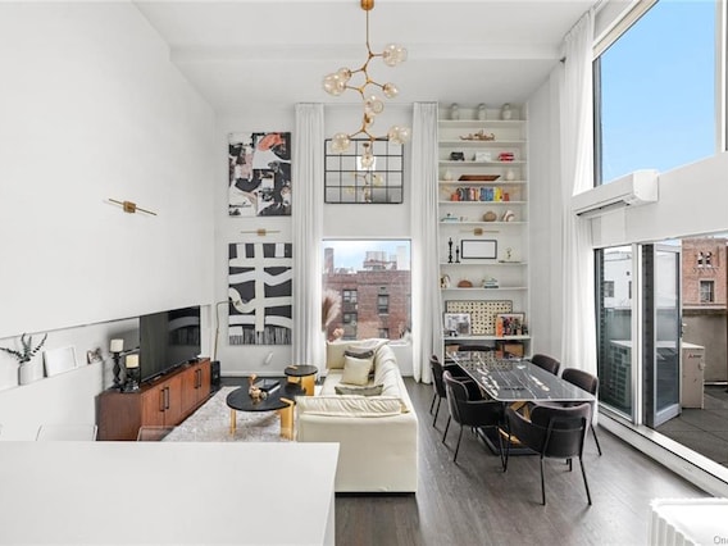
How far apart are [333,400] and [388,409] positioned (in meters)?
0.44

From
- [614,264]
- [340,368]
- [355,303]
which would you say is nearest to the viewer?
[614,264]

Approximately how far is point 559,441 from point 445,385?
1161mm

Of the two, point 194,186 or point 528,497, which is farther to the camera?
point 194,186

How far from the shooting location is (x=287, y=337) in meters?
6.52

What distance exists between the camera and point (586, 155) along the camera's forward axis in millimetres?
4481

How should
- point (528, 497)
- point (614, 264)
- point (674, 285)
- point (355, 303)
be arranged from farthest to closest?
point (355, 303) → point (614, 264) → point (674, 285) → point (528, 497)

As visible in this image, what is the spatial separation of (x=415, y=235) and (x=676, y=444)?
13.2 ft

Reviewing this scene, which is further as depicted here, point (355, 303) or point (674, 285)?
point (355, 303)

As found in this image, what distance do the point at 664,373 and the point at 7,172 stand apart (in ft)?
18.1

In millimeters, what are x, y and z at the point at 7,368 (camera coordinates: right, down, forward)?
(-2423, 649, 2660)

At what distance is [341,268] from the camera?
6607 millimetres

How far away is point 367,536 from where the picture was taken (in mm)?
2472

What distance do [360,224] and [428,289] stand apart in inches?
60.5

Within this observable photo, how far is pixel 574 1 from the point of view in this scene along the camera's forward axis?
13.8 ft

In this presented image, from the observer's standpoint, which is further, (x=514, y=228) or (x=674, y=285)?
(x=514, y=228)

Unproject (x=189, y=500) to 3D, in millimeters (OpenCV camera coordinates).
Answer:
(-475, 618, 1062)

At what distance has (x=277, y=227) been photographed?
6.50m

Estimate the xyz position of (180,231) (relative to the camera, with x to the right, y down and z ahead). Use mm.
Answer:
(-2461, -556, 5234)

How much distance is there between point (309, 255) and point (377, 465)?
3.88 meters

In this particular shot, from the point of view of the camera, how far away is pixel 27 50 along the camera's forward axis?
276 cm

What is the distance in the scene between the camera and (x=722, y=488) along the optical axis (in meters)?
2.80

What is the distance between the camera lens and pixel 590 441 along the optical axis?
3946mm
